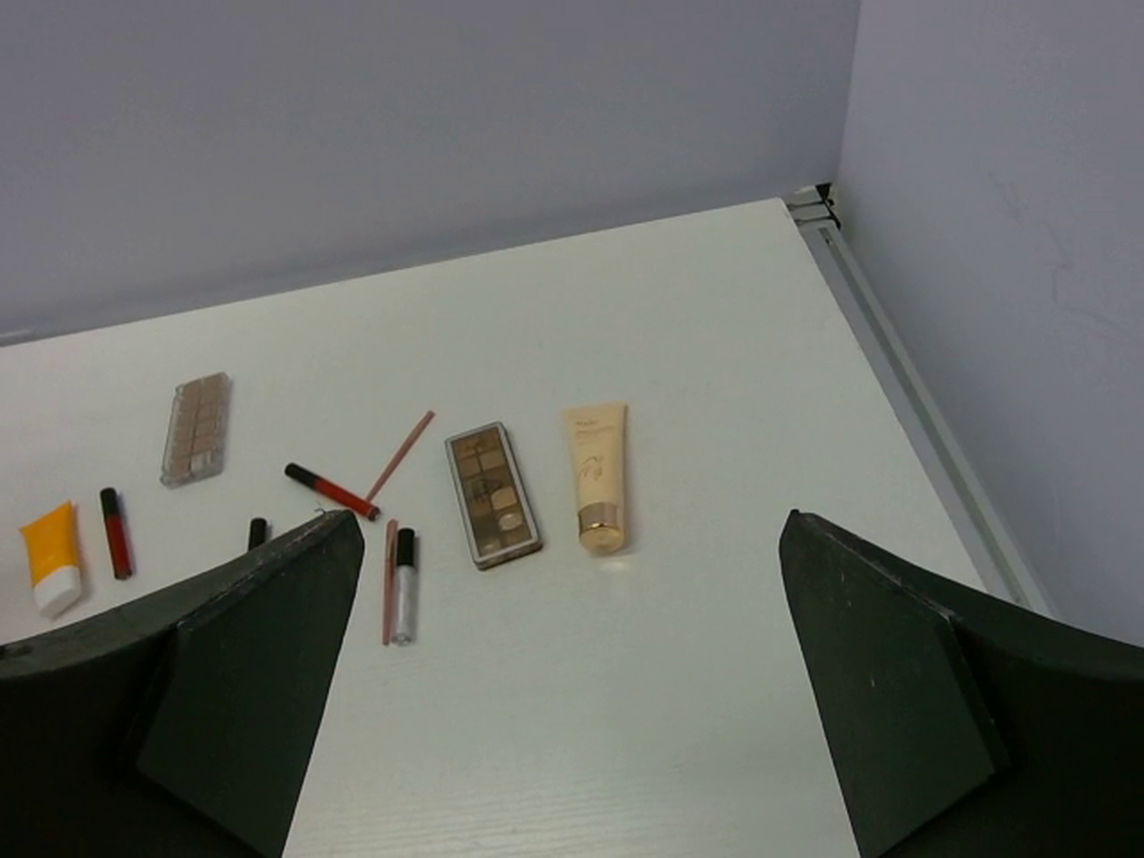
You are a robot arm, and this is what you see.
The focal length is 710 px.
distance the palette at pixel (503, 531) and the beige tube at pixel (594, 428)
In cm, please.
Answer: 11.2cm or so.
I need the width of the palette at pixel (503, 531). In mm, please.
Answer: About 50mm across.
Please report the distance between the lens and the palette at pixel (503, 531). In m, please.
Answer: I'd say 0.528m.
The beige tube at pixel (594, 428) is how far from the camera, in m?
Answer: 0.569m, roughly.
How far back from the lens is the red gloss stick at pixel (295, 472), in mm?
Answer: 597mm from the camera.
